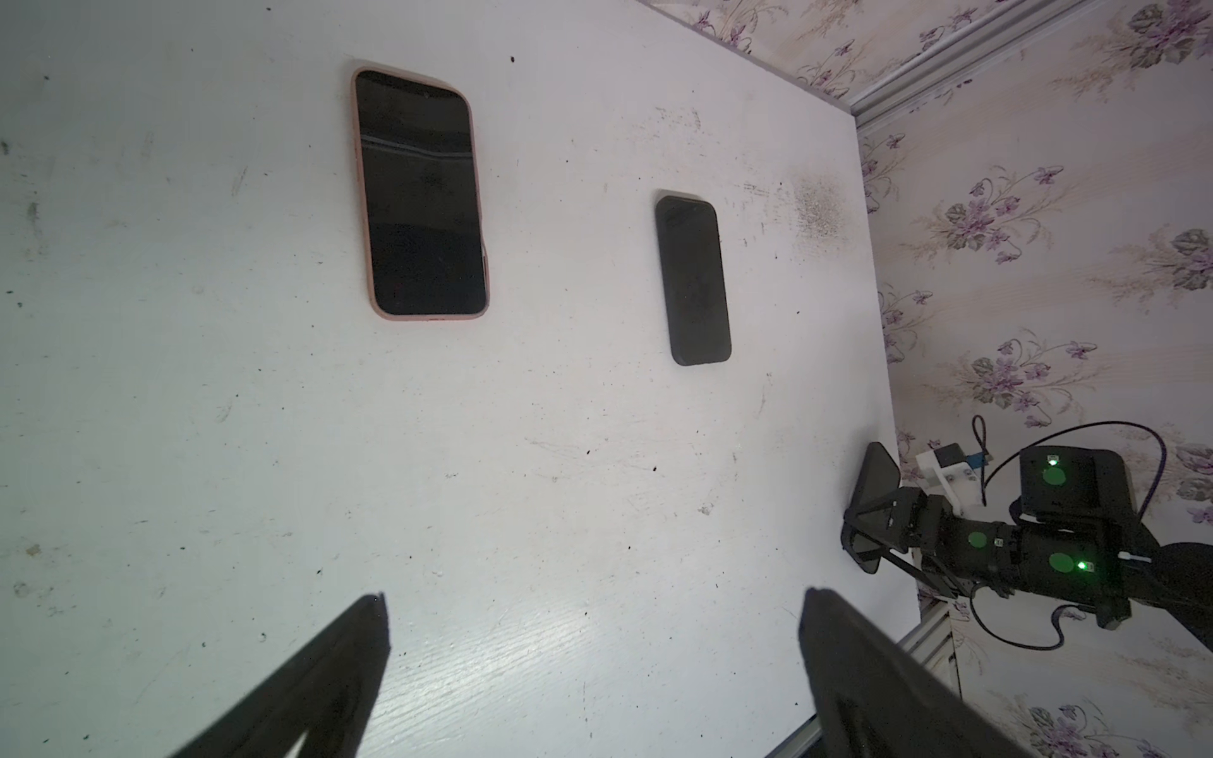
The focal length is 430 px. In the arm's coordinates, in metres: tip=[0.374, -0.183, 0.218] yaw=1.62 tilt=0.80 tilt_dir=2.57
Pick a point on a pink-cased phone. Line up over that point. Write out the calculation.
Pink-cased phone: at (421, 193)
Where the gripper would land: (422, 509)
Offset right in the picture ≈ -0.016 m
Offset up in the picture ≈ 0.189 m
Picture right, in the arm's axes = (cos(yaw), sin(yaw)) = (cos(1.62), sin(1.62)) = (-0.049, 0.999)
Picture up, in the arm's axes = (-sin(yaw), cos(yaw)) = (-0.999, -0.049)
Move = offset right × picture right + offset up × picture up = -0.016 × (-0.049, 0.999) + 0.189 × (-0.999, -0.049) = (-0.188, -0.025) m
Goal = tip + move = (0.374, -0.183) + (-0.188, -0.025) = (0.186, -0.208) m
Distance to move = √((-0.188)² + (-0.025)²) = 0.190 m
Lined up already (within 0.02 m)? 0.190 ≥ 0.02, so no
